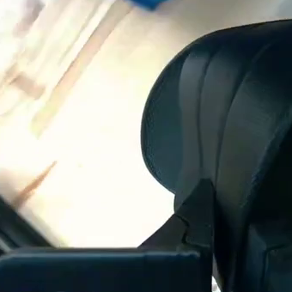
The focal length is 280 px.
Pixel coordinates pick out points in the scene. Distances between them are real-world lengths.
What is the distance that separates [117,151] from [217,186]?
0.528 ft

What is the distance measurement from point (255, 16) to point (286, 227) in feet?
0.529

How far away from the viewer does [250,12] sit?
0.581 feet

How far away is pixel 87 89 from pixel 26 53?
60 millimetres

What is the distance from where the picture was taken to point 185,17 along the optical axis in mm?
194

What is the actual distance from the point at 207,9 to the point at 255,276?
0.587 ft

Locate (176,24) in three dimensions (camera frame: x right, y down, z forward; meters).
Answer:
(0.022, -0.087, 0.198)

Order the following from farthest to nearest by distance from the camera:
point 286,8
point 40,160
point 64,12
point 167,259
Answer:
point 40,160, point 64,12, point 286,8, point 167,259

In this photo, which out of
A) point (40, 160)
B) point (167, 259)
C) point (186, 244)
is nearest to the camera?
point (167, 259)

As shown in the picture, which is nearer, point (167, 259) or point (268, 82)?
point (167, 259)

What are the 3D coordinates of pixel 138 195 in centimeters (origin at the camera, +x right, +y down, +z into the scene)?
(-0.5, 4.3, 24.8)

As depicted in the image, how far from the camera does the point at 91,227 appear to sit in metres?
0.275

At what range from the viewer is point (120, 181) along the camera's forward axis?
0.822 feet

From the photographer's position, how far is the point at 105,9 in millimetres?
214

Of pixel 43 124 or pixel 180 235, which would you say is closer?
pixel 180 235

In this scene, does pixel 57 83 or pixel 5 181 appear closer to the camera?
pixel 57 83

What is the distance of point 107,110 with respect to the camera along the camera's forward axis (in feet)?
0.776

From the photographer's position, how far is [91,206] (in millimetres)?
269

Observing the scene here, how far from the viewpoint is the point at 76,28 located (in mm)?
227

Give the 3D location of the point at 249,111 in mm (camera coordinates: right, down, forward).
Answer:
(30, -10, 76)

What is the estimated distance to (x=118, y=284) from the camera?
0.037m

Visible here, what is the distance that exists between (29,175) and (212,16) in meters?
0.215
